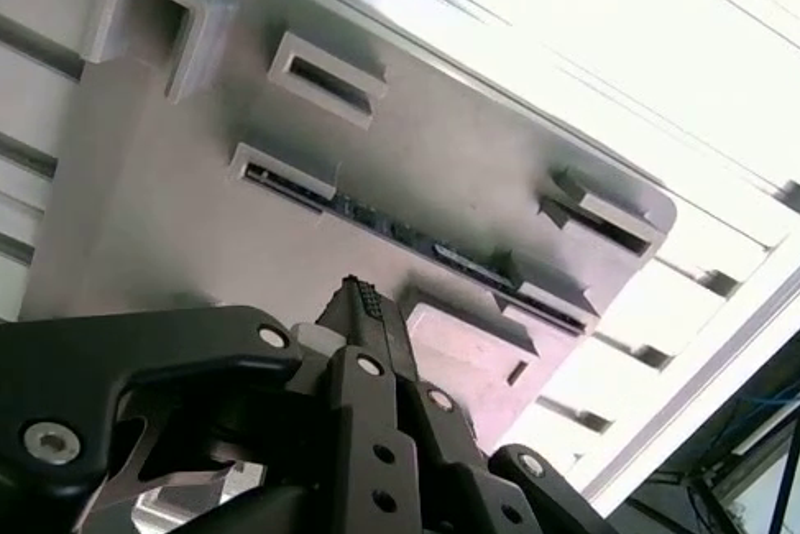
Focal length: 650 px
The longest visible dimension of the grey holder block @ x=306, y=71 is 3.5 cm.
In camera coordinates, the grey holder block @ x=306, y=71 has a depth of 20.4 cm.
